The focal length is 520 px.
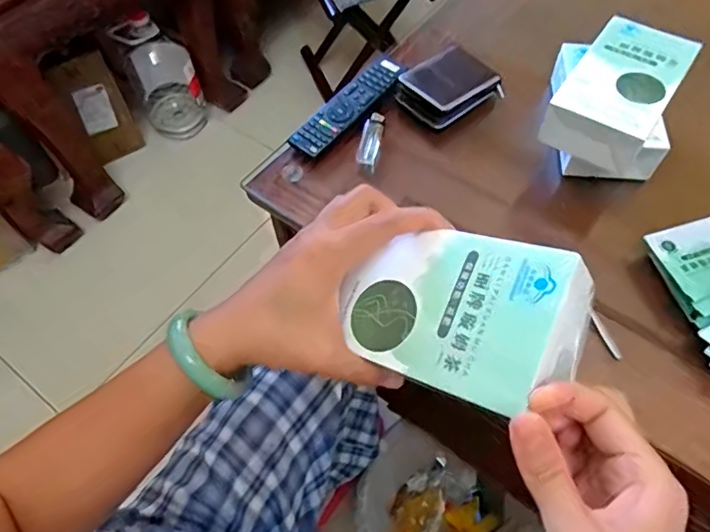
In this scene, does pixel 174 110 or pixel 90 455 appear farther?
pixel 174 110

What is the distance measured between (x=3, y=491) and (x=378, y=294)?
10.58 inches

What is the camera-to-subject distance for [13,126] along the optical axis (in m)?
1.158

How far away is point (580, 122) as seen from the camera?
483mm

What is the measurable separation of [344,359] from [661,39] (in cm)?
49.0

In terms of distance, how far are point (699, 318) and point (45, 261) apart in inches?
54.08

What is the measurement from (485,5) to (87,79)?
0.953 metres

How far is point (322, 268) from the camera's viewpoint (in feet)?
0.999

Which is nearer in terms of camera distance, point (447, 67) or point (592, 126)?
point (592, 126)

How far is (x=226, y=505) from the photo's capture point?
49.5 cm

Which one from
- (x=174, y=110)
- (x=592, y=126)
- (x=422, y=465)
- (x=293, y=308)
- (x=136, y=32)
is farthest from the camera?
(x=174, y=110)

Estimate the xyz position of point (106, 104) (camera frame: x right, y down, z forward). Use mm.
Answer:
(-632, -410, 1310)

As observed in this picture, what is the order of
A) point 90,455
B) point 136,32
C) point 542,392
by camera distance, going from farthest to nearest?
point 136,32, point 90,455, point 542,392

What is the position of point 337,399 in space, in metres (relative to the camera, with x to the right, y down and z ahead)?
(-0.019, 0.146, 0.563)

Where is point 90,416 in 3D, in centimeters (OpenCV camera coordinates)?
(-17.6, 10.0, 34.3)

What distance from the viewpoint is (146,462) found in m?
0.362

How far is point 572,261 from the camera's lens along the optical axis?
26.5 cm

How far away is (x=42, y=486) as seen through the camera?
13.23 inches

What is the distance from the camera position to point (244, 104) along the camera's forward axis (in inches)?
59.55

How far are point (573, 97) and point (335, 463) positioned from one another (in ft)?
1.653

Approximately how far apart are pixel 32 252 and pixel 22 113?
34.0 centimetres

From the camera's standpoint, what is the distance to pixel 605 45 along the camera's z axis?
1.717 feet
